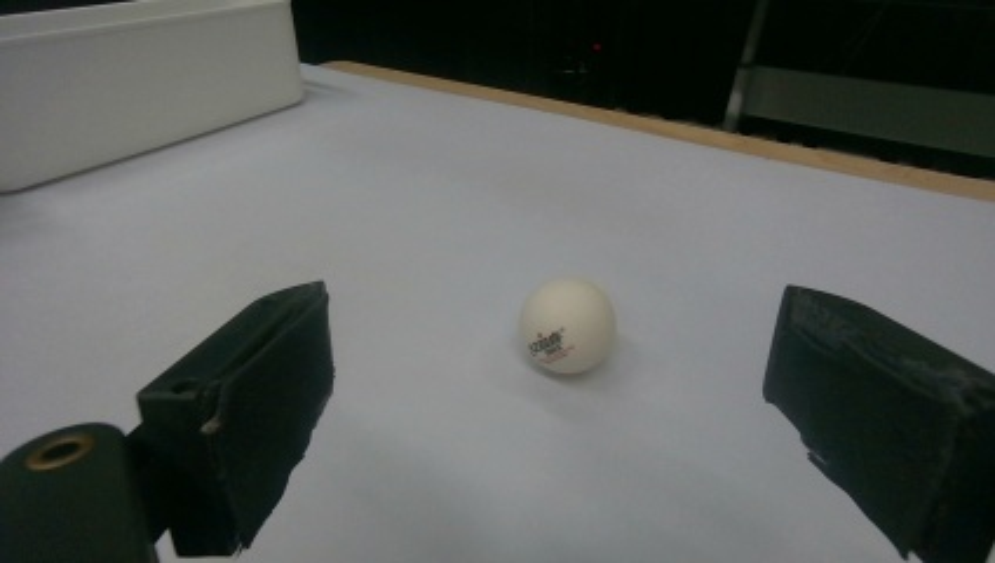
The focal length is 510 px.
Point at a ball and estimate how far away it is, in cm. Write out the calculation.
Location: (569, 324)
Endpoints: (519, 326), (616, 326)
Apparent span = 616 - 519 = 97 px
Actual span ≈ 3.8 cm
Distance from the camera = focal length × actual span / apparent span = 510 × 3.8 / 97 = 20.0 cm
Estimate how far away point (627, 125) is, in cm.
52.1
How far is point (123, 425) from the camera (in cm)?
19.9
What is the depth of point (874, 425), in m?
0.069
